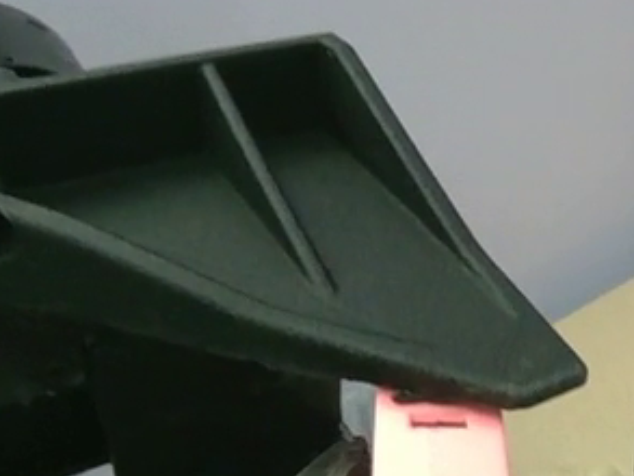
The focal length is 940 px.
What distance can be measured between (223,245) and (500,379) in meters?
0.046

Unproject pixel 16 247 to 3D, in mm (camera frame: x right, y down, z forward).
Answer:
(-38, 1, 133)

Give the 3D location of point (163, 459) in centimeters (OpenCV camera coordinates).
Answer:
(-2.9, 4.4, 19.3)

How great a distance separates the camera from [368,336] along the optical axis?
12.5cm

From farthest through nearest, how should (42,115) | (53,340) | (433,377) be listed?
1. (53,340)
2. (42,115)
3. (433,377)

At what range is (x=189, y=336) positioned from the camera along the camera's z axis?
0.132m

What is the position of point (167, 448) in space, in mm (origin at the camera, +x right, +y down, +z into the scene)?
(-28, 41, 193)

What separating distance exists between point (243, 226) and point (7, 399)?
2.31 inches

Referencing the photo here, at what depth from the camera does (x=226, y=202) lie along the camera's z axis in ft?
0.495

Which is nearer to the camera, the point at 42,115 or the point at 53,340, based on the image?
the point at 42,115

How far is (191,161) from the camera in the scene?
0.160 m

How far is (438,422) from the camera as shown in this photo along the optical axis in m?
0.120

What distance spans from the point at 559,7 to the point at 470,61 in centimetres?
6.7

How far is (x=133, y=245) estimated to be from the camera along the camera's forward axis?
13.3 centimetres

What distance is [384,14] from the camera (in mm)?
595

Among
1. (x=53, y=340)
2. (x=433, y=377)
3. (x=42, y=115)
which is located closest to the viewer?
(x=433, y=377)

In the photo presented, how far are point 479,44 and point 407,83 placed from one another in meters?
0.053

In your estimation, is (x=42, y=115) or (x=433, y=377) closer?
(x=433, y=377)

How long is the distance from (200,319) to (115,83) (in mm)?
43

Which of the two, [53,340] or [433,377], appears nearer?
[433,377]

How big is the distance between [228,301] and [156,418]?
0.068 m

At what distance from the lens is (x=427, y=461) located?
115 millimetres

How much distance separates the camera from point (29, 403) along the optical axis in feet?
0.629
